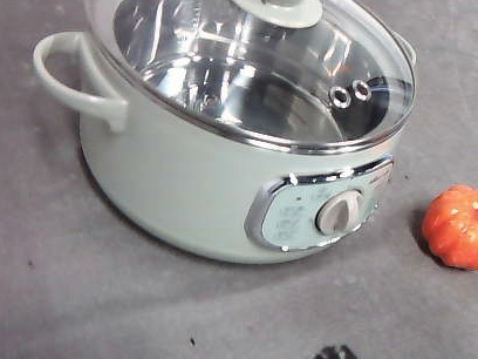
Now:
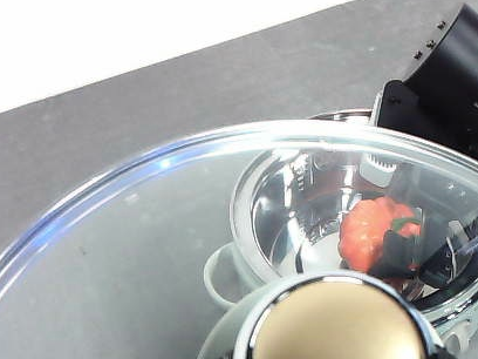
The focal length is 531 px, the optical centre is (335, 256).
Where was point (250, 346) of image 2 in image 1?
moved
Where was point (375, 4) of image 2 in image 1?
out of view
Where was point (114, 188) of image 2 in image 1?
out of view
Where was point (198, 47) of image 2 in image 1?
out of view
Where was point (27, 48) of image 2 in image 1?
out of view
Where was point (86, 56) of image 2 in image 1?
out of view
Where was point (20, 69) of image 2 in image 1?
out of view
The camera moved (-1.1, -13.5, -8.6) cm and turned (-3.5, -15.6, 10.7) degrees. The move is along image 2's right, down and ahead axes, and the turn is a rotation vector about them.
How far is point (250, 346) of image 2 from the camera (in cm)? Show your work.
Same point in image 1: it moved, so can't triangulate
Estimated depth ~ 11.2 cm
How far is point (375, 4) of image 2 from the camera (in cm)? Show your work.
Same point in image 1: out of view, so can't triangulate
Estimated depth ~ 88.2 cm
